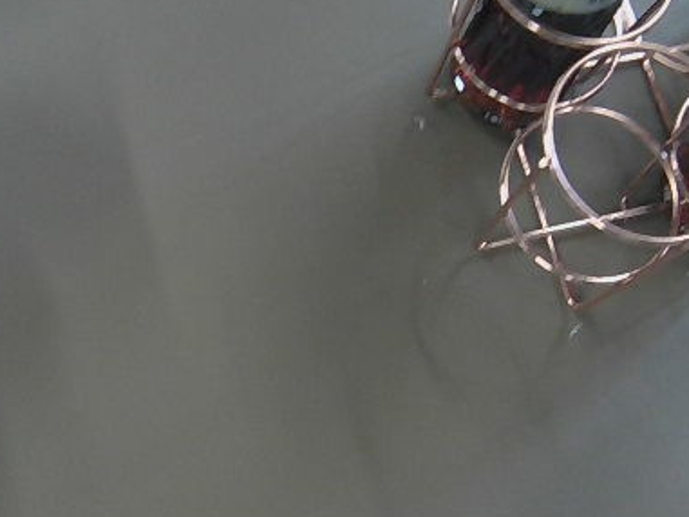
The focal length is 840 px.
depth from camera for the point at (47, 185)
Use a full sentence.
From the lens, the point at (47, 185) is about 0.370 meters away.
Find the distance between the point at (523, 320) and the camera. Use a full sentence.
The estimated depth of the point at (523, 320) from the camera is 0.370 meters.
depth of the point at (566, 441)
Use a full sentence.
From the lens, the point at (566, 441) is about 0.356 meters away.
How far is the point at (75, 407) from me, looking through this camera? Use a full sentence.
Looking through the camera, the point at (75, 407) is about 0.341 meters away.
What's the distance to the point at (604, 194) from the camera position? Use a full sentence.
The point at (604, 194) lies at roughly 0.392 meters from the camera.
